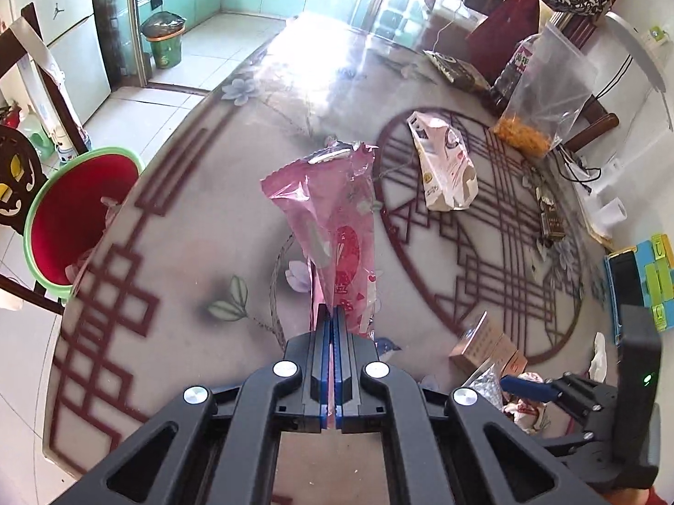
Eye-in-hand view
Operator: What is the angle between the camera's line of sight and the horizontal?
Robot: 62°.
